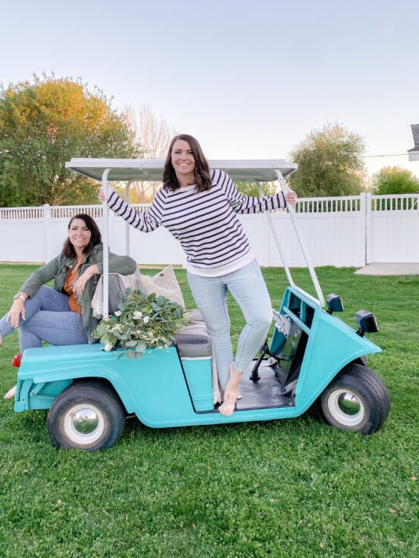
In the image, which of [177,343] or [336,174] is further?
[336,174]

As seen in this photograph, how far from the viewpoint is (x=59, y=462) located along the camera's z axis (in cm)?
260

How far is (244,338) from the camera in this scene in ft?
9.05

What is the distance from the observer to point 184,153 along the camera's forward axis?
2557 mm

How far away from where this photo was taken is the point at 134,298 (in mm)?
2762

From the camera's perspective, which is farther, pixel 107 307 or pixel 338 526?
pixel 107 307

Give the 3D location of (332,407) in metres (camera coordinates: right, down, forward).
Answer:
(0.69, 0.71, 2.87)

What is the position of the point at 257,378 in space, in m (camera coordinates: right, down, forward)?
(0.31, 0.64, 3.30)

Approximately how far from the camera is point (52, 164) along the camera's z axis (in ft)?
73.6

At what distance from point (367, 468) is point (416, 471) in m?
0.23

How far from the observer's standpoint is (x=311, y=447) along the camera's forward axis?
267 centimetres

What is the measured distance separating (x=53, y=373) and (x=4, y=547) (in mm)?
890

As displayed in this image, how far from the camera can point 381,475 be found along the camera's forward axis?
239cm

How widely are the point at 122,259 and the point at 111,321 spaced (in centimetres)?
44

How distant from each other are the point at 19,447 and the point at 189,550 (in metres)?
1.28

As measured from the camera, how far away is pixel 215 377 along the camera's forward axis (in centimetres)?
284

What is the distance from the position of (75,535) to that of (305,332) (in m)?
1.56

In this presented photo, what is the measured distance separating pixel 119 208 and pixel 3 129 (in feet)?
73.4

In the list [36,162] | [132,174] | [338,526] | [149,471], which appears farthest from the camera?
[36,162]

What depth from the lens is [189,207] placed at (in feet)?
8.57

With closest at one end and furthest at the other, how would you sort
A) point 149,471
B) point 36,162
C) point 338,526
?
point 338,526, point 149,471, point 36,162

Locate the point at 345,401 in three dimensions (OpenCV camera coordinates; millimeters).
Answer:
(750, 675, 2826)
